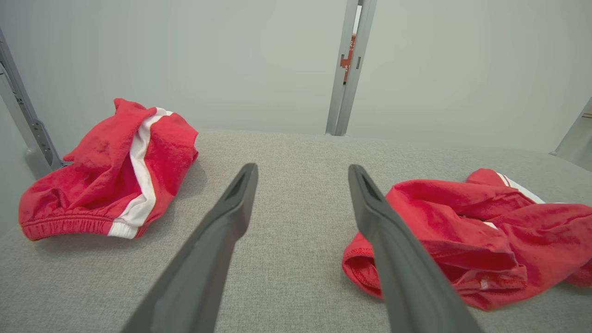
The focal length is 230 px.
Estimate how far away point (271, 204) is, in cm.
27.7
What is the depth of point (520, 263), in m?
0.19
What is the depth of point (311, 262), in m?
0.22
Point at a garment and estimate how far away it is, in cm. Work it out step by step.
Location: (105, 195)
Endpoints: (64, 233), (179, 115)
Apparent size = sqrt((179 - 64)^2 + (233 - 115)^2) = 165 px
Actual size: about 16.3 cm
Depth = focal length * actual size / apparent size = 230 * 16.3 / 165 = 22.7 cm
